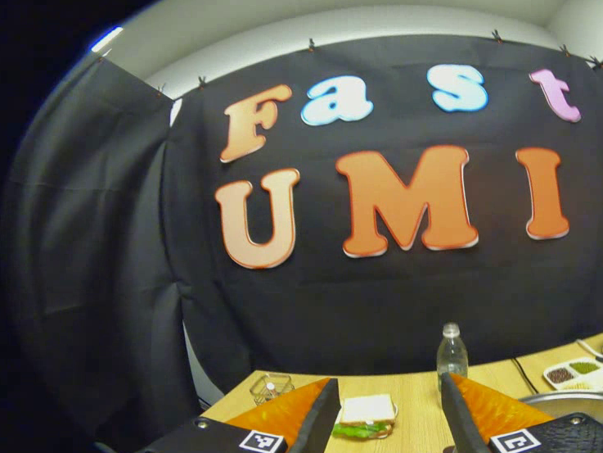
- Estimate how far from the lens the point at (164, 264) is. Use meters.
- 0.873 meters.
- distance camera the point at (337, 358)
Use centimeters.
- 69.5 centimeters.
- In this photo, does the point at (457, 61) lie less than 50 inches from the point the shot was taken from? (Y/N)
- Y.
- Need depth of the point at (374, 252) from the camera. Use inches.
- 25.6 inches.
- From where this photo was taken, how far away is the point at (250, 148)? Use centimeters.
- 82.6 centimeters.
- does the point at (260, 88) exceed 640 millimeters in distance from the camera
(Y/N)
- Y.
